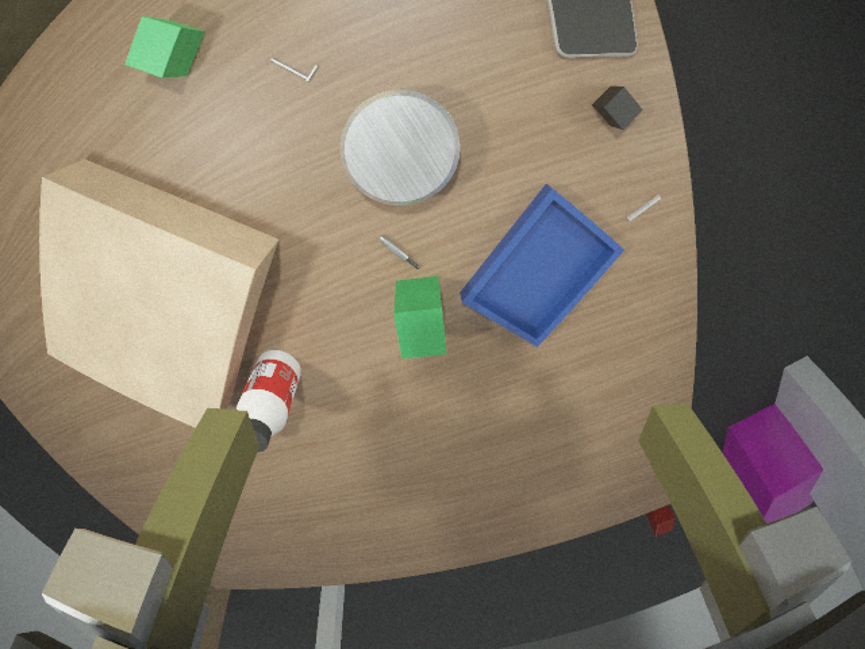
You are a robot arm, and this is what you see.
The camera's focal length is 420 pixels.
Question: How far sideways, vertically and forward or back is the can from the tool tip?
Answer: 0.9 inches left / 1.7 inches up / 8.9 inches forward

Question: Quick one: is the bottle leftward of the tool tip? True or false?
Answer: True

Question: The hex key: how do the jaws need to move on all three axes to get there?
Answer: 4.1 inches left / 4.2 inches up / 9.9 inches forward

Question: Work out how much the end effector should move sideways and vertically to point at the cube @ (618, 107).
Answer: 5.5 inches right / 3.3 inches up

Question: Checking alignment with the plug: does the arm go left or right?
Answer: Left

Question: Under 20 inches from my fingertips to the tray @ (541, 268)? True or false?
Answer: True

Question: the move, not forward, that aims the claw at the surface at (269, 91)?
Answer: 4.9 inches left / 3.7 inches up

